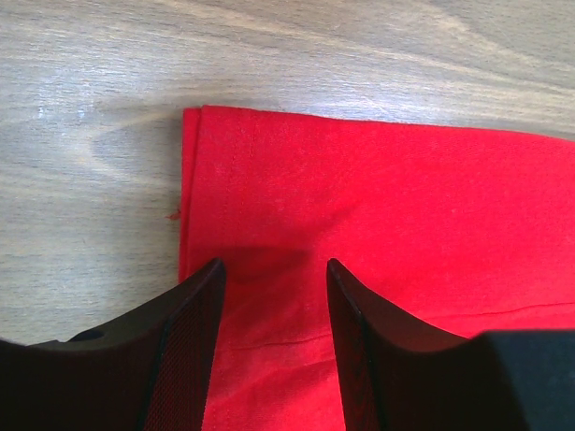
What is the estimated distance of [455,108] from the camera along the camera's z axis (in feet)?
0.558

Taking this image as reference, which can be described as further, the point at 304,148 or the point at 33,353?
the point at 304,148

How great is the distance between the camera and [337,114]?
0.155 m

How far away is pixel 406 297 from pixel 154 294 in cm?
11.7

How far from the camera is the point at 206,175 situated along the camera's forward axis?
5.61 inches

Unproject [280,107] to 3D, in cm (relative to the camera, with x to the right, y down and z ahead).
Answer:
(-0.3, -4.4, 14.8)

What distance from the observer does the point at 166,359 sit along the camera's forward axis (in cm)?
8.0

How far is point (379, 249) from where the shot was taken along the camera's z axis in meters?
0.169

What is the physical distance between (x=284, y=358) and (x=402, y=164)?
0.336ft

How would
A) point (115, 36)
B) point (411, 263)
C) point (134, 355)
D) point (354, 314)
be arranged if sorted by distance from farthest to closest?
point (411, 263) > point (115, 36) > point (354, 314) > point (134, 355)

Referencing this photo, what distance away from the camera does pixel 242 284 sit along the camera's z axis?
6.14 inches

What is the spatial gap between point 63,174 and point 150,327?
83 millimetres

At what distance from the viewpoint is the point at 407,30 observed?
6.11 inches

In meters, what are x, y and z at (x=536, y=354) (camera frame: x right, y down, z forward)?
(0.022, 0.012, 0.031)

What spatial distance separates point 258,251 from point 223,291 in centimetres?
2.2

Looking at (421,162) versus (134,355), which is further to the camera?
(421,162)

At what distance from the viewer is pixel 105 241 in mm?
140

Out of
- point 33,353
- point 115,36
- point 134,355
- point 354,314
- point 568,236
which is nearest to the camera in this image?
point 33,353

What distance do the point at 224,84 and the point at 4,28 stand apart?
2.81 inches

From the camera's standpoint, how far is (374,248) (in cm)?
16.8

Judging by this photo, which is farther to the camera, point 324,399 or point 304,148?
point 324,399

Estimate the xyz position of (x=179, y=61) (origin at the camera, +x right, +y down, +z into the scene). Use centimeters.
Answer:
(-3.9, -5.6, 13.4)

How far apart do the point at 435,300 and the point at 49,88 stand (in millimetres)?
188
